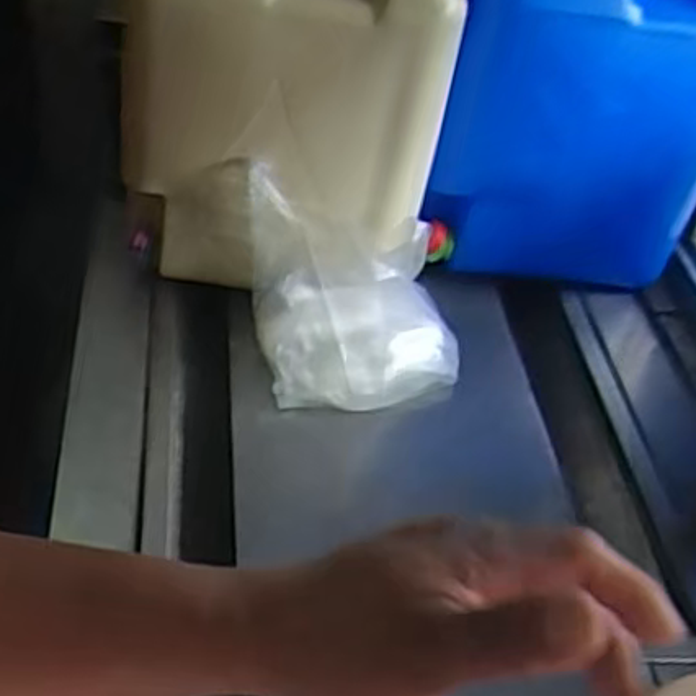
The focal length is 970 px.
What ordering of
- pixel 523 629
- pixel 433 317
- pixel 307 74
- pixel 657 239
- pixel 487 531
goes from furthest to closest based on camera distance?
pixel 657 239
pixel 433 317
pixel 307 74
pixel 487 531
pixel 523 629

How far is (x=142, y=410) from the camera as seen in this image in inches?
40.38

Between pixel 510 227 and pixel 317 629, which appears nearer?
pixel 317 629

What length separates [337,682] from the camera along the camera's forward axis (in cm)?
30.3

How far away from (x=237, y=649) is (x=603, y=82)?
2.683 ft

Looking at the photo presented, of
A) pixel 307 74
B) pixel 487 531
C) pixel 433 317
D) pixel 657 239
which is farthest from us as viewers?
pixel 657 239

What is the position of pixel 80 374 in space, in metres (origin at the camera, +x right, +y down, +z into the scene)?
(-0.298, 0.030, 1.058)

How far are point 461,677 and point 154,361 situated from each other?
78.5cm

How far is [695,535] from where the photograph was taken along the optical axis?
87.8 centimetres

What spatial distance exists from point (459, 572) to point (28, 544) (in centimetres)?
15.2

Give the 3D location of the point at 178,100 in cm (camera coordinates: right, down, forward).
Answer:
(-16.3, -23.8, 92.7)

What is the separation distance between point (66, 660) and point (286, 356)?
2.163 feet

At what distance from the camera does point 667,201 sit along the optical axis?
3.641 feet

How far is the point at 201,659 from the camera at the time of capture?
31.3 centimetres

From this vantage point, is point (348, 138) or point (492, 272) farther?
point (492, 272)

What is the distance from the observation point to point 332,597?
308 mm

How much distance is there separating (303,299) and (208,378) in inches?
7.33

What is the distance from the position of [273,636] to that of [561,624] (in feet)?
0.30

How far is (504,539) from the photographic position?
0.32 metres

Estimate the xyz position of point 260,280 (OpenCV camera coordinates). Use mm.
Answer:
(-92, -71, 1014)

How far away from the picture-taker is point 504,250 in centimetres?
113.8

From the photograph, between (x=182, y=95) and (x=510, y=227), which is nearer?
(x=182, y=95)

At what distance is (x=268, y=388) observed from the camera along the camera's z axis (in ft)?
3.21
